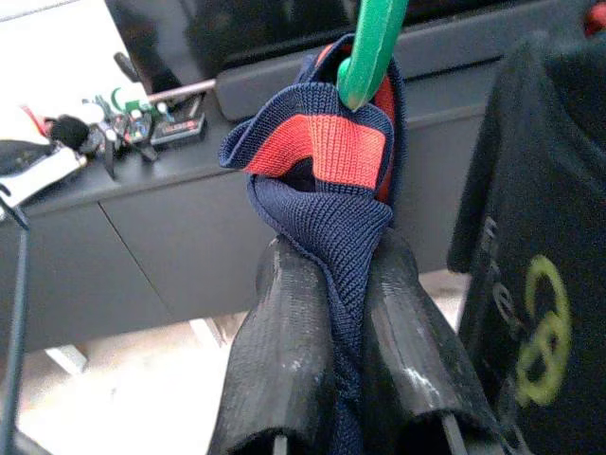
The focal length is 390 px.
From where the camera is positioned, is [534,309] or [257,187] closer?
[257,187]

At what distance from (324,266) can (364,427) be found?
28 mm

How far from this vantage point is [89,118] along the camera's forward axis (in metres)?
0.968

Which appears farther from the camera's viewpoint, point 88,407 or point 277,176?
point 88,407

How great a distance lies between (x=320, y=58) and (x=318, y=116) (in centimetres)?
2.1

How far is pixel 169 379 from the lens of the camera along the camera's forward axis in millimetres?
1002

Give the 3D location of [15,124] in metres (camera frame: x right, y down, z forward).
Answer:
(-0.672, -0.236, 0.877)

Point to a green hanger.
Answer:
(371, 46)

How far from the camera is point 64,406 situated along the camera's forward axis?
3.257 ft

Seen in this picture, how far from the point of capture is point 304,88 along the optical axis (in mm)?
74

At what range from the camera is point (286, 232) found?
0.256 ft

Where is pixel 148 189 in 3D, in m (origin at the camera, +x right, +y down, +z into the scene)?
(-0.270, -0.064, 0.647)

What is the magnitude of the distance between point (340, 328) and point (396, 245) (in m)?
0.021

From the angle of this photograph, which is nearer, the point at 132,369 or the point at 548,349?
the point at 548,349

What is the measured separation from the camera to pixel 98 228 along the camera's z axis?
0.689 metres

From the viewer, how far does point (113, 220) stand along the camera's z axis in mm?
678

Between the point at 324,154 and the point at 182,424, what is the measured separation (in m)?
0.994

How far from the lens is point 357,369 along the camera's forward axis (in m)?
0.066
